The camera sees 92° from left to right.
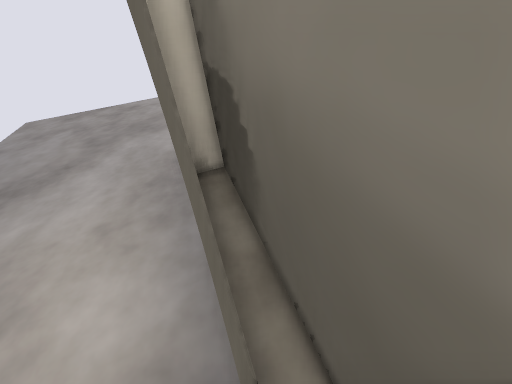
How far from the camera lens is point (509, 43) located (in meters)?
0.074

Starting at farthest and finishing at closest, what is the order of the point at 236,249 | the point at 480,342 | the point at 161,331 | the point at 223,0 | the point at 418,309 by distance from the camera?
the point at 236,249
the point at 161,331
the point at 223,0
the point at 418,309
the point at 480,342

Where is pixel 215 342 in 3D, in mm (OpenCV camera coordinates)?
(-67, 250, 411)

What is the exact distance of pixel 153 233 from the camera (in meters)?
0.644

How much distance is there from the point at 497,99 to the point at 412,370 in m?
0.173

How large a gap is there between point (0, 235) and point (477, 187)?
1.029 m

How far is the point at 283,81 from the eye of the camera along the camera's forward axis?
0.753 feet

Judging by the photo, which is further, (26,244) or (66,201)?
(66,201)

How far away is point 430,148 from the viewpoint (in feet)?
0.355

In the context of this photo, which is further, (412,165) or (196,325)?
(196,325)

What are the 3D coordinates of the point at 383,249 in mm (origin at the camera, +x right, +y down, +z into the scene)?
(82, 37, 159)

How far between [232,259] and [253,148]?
0.265 meters

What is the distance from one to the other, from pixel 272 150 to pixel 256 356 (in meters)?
0.319

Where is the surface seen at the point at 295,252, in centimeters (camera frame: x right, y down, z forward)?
(5.5, 8.5, 34.6)

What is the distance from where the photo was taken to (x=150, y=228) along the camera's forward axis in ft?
2.169

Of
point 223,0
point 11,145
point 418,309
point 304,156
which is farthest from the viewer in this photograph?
point 11,145

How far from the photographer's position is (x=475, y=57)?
0.083 meters

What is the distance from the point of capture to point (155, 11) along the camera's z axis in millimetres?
603

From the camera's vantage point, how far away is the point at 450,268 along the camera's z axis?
11.5cm

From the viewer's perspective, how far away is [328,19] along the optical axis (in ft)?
0.484

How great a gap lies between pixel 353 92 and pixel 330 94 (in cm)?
2.4

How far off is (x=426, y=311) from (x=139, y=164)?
1.023 meters

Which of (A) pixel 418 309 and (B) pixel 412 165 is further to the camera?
(A) pixel 418 309
